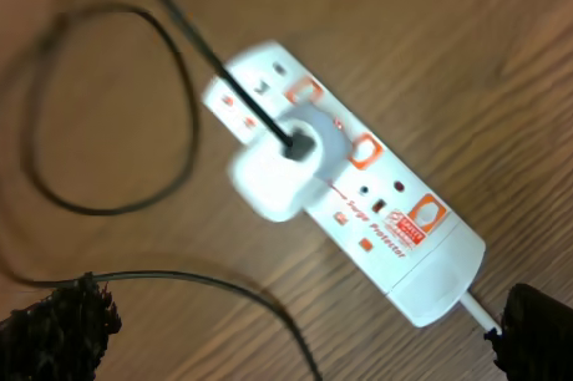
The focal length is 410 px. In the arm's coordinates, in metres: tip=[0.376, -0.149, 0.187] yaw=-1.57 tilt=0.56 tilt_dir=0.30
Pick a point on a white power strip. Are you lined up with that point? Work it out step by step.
White power strip: at (394, 225)
Going straight down, the gripper lands at: (356, 238)
Gap right in the image ≈ 0.023 m
Gap up in the image ≈ 0.008 m
Image right, in the arm's axes = (cos(yaw), sin(yaw)) = (cos(-1.57), sin(-1.57)) = (0.001, -1.000)
Image up, in the arm's axes = (-sin(yaw), cos(yaw)) = (1.000, 0.001)
Move = gap right × image right + gap up × image up = 0.023 × (0.001, -1.000) + 0.008 × (1.000, 0.001) = (0.008, -0.023) m
Goal = tip + move = (0.376, -0.149) + (0.008, -0.023) = (0.384, -0.172) m
Distance to move = √(0.008² + (-0.023)²) = 0.024 m
Lined up (within 0.02 m)? 0.024 ≥ 0.02, so no
